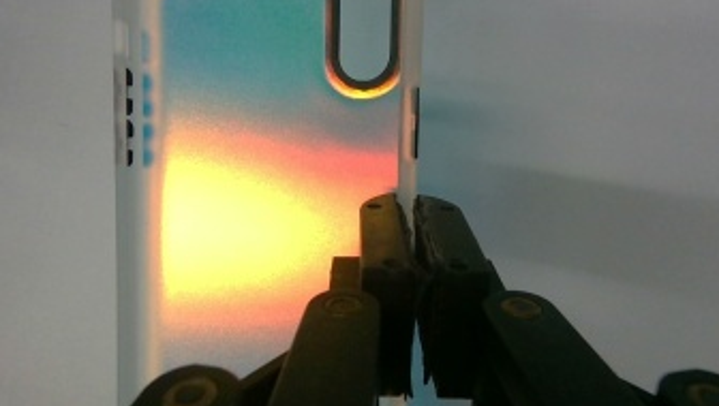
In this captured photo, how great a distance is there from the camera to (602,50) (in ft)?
0.425

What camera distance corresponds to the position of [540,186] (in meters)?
0.133

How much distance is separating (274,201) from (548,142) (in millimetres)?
83

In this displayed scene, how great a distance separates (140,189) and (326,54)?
48 mm

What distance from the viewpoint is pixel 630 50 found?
12.7 cm

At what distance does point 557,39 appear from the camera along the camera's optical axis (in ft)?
0.439

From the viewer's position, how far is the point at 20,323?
197 millimetres

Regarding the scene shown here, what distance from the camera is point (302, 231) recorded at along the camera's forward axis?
9.7 centimetres

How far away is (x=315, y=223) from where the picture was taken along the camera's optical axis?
96mm

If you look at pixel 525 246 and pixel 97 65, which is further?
pixel 97 65

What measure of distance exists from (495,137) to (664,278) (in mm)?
59

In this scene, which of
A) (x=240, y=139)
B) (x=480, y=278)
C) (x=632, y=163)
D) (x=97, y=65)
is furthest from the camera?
(x=97, y=65)

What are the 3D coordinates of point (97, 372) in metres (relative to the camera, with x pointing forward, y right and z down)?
(0.181, -0.102, 0.066)

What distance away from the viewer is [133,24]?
93mm

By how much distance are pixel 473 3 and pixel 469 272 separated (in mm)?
105

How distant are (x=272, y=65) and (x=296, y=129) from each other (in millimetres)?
13

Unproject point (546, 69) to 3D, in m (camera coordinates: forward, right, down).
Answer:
(0.134, 0.055, -0.039)

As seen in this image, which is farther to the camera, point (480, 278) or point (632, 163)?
point (632, 163)

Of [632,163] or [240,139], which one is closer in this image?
[240,139]

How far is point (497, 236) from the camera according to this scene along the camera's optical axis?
0.445 ft

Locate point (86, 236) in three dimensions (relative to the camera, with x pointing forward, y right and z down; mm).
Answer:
(188, -110, 13)

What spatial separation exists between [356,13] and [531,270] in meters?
0.087

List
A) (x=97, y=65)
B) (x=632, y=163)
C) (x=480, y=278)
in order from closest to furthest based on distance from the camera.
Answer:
(x=480, y=278), (x=632, y=163), (x=97, y=65)
